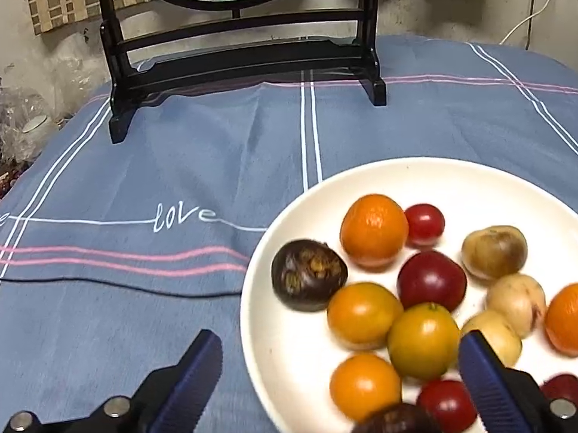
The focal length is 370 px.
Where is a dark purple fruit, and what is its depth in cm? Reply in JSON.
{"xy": [310, 270], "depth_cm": 21.1}
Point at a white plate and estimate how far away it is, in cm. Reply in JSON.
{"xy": [290, 348], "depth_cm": 20.3}
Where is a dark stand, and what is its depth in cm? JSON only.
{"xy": [270, 58], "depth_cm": 44.1}
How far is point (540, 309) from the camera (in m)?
0.19
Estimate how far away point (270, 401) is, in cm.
15.7
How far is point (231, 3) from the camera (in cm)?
37.7
